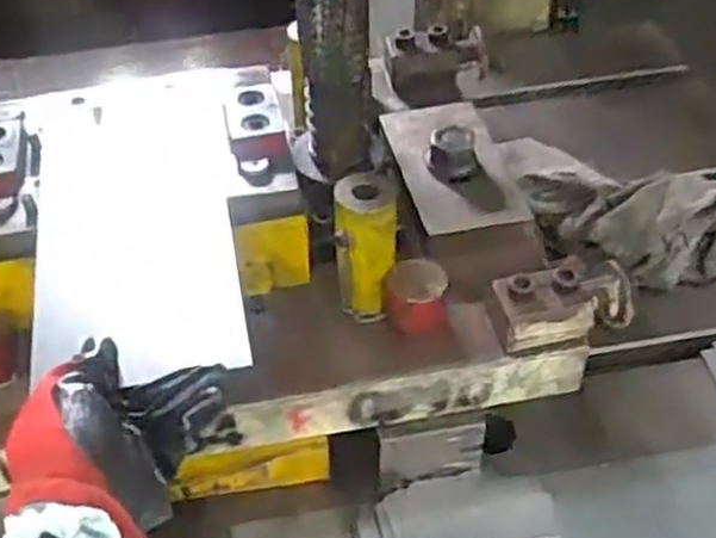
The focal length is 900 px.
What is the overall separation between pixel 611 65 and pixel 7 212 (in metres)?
0.903

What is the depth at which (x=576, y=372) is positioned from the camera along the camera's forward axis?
0.621 m

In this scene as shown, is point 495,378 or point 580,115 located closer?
point 495,378

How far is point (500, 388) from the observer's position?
61.6cm

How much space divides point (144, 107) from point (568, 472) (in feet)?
1.360

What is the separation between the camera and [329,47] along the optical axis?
59.2 centimetres

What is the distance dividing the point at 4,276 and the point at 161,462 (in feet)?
0.698

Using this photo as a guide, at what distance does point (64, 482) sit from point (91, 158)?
0.299m

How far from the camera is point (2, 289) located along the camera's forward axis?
0.597 meters

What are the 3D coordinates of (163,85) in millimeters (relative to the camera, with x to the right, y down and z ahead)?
(-151, -142, 696)

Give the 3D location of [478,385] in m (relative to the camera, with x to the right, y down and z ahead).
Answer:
(0.082, 0.079, 0.610)

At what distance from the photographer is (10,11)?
7.259 feet

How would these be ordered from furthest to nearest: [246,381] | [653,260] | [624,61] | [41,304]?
[624,61] → [653,260] → [246,381] → [41,304]

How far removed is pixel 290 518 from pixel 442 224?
0.248m

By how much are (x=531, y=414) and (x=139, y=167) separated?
371 mm

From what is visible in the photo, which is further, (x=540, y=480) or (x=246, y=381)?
(x=540, y=480)

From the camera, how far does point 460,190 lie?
685 millimetres

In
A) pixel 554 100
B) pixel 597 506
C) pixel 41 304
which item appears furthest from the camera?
pixel 554 100

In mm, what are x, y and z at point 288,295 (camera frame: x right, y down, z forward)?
(-50, 19, 639)

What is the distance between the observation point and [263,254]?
62.3 cm

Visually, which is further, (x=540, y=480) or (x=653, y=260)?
(x=653, y=260)

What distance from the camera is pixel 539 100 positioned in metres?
0.996

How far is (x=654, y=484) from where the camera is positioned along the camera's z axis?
2.143 feet
